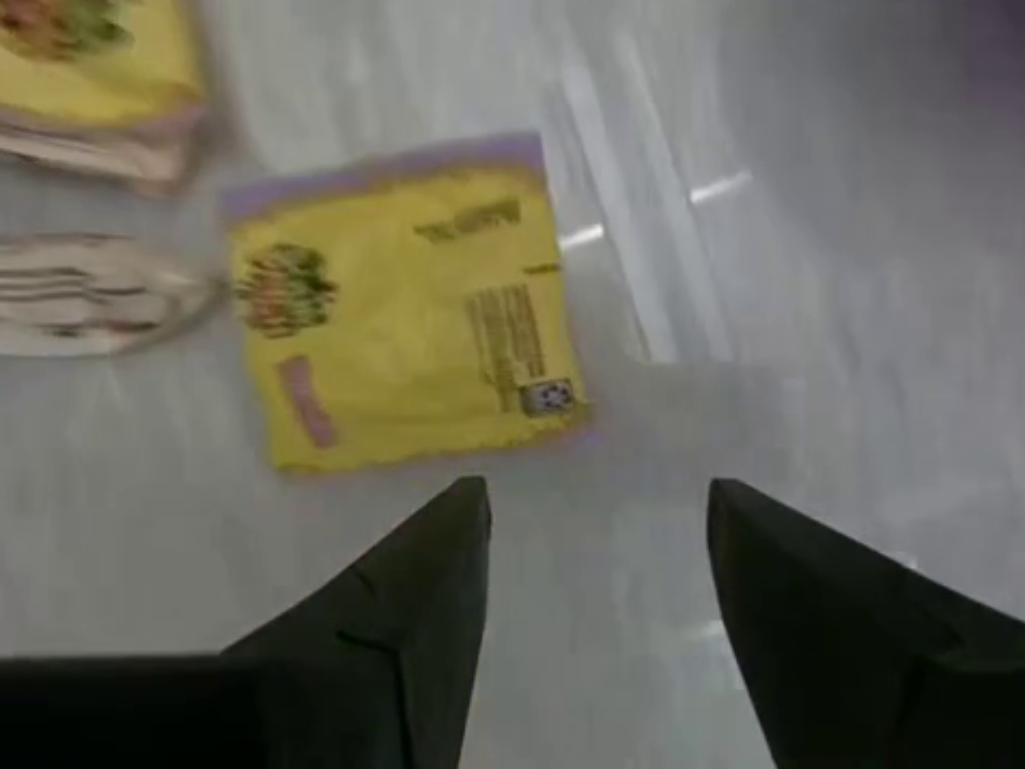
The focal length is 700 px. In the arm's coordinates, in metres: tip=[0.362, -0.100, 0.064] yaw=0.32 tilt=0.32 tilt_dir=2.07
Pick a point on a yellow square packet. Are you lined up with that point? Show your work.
Yellow square packet: at (405, 302)
Where the gripper would land: (588, 451)
Offset right in the image ≈ -0.044 m
Offset up in the image ≈ 0.036 m
Image right, in the arm's axes = (cos(yaw), sin(yaw)) = (cos(0.32), sin(0.32)) = (0.949, 0.315)
Image up, in the arm's axes = (-sin(yaw), cos(yaw)) = (-0.315, 0.949)
Move = offset right * image right + offset up * image up = -0.044 * (0.949, 0.315) + 0.036 * (-0.315, 0.949) = (-0.053, 0.020) m
New position = tip + move = (0.362, -0.100) + (-0.053, 0.020) = (0.309, -0.080) m
Distance to move = sqrt((-0.053)^2 + 0.020^2) = 0.057 m
Lined up (within 0.02 m)? 0.057 >= 0.02, so no
